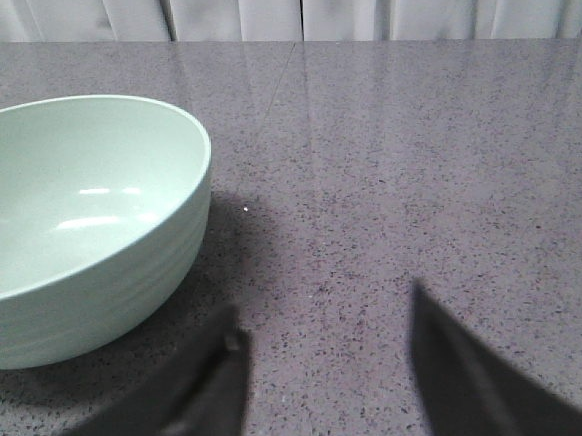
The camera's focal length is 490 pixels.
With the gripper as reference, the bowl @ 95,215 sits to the left.
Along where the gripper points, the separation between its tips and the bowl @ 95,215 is 0.240 metres.
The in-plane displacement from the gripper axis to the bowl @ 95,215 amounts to 0.168 metres left and 0.066 metres down.
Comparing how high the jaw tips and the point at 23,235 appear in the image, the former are lower.
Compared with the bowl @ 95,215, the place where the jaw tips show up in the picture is lower.
